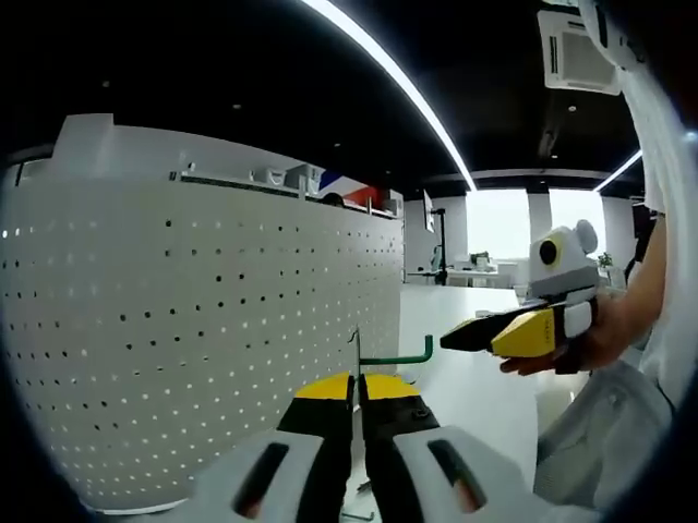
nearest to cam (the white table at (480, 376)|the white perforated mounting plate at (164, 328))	the white perforated mounting plate
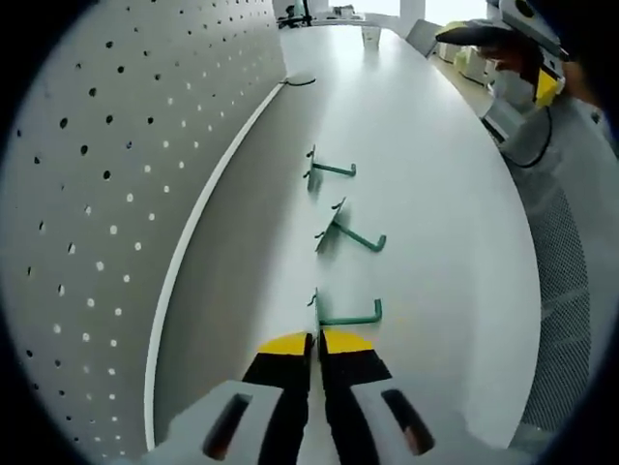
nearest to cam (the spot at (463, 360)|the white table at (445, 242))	the spot at (463, 360)
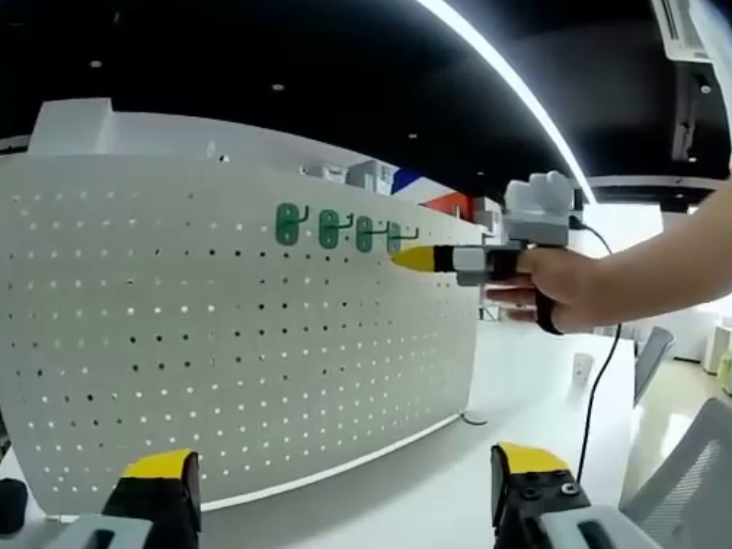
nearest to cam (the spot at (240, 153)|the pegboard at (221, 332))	the pegboard at (221, 332)
